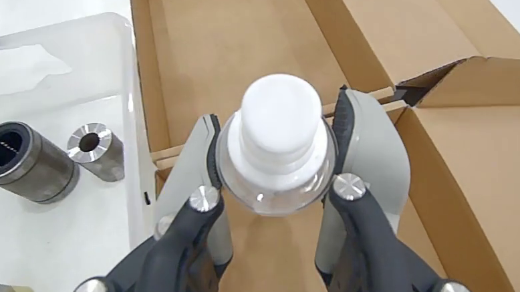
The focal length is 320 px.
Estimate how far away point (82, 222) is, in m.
0.287
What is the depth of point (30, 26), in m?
0.411
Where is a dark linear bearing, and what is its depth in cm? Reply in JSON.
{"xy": [23, 163], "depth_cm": 24.1}
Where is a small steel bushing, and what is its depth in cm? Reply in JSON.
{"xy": [96, 152], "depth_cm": 26.6}
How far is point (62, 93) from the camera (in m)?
0.331
